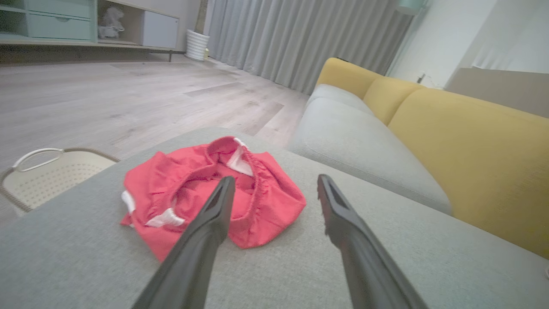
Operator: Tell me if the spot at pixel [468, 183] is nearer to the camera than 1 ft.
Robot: no
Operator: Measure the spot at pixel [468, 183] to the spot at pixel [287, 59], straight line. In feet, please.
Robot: 11.2 ft
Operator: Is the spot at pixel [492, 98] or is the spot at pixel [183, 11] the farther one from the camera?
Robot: the spot at pixel [183, 11]
